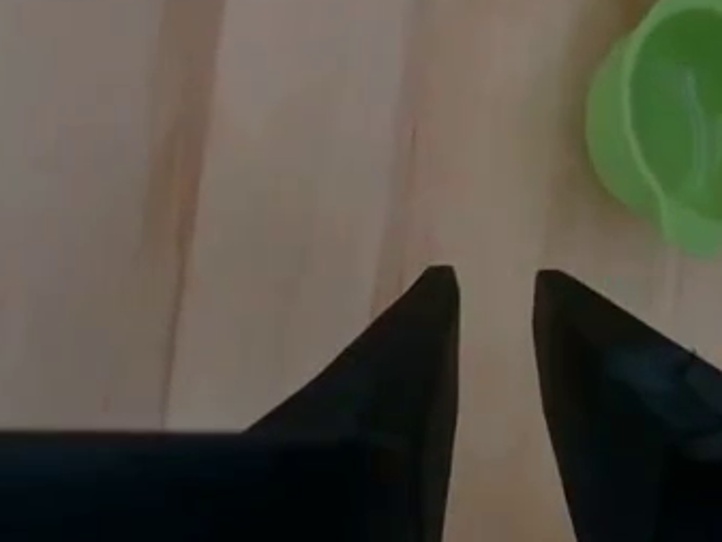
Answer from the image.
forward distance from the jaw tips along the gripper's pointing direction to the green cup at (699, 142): 8 cm
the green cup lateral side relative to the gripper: Right
